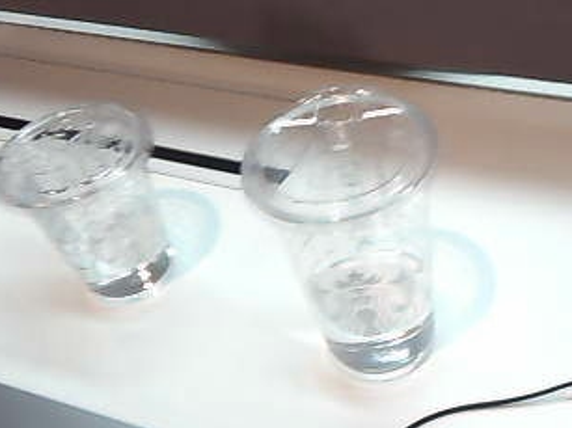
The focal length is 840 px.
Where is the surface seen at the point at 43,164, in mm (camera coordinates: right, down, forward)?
(-144, -29, 536)

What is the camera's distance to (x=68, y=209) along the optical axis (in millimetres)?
512

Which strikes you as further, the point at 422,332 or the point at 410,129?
the point at 422,332

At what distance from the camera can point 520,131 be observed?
0.62m

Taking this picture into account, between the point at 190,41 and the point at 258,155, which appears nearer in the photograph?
the point at 258,155

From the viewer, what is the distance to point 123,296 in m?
0.58

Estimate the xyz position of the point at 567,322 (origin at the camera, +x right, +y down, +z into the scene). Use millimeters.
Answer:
(165, 64, 482)

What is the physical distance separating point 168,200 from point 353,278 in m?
0.27

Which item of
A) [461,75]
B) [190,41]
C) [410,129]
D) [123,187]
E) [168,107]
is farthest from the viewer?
[190,41]

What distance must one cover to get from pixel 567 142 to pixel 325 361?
24.7 cm

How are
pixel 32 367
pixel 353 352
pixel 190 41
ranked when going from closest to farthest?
pixel 353 352 < pixel 32 367 < pixel 190 41

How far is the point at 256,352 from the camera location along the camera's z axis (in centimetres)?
52.3

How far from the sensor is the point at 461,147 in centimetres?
62.1

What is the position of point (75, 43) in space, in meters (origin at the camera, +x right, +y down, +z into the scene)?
(-0.199, -0.162, 0.863)

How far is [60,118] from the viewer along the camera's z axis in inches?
22.00

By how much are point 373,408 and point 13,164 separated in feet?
0.85

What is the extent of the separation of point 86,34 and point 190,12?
0.16m

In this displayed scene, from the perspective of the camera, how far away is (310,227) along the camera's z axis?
0.39m

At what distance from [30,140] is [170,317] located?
13.8cm

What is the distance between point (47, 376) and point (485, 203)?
30.7cm

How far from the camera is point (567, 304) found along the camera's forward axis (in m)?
0.49

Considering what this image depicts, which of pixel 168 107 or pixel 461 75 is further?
pixel 168 107

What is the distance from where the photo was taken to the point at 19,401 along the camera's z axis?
511 millimetres
